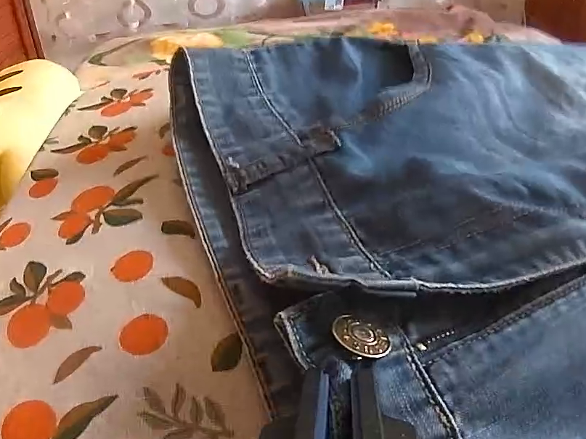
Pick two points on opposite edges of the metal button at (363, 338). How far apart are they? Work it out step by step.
Real size ≈ 2.1 cm
Edges: (332, 323), (388, 351)
Size in pixels = √((388 - 332)² + (351 - 323)²) = 63 px
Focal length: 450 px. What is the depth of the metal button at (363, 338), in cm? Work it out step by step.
Depth = focal length · real size / size in pixels = 450 · 2.1 / 63 = 15.0 cm
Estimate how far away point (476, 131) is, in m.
0.226
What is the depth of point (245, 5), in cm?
163.6
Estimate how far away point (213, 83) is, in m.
0.230
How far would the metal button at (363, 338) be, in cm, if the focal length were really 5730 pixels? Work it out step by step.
Depth = focal length · real size / size in pixels = 5730 · 2.1 / 63 = 191.0 cm
